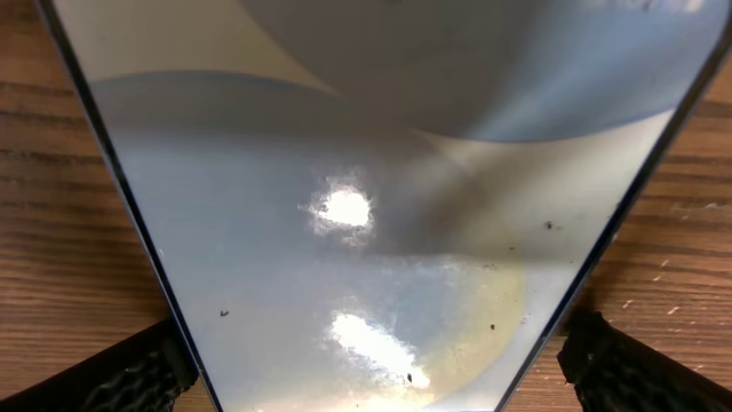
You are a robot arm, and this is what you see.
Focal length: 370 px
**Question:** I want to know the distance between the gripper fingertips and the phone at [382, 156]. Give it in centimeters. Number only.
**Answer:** 5.7

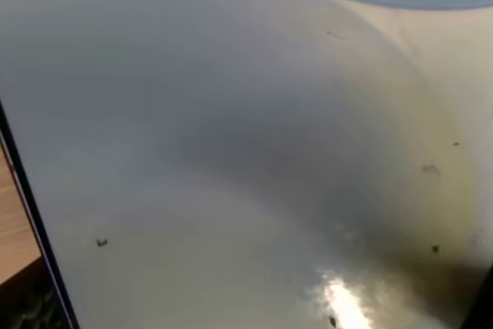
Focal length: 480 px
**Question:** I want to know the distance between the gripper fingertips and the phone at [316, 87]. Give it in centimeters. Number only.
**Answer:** 4.9

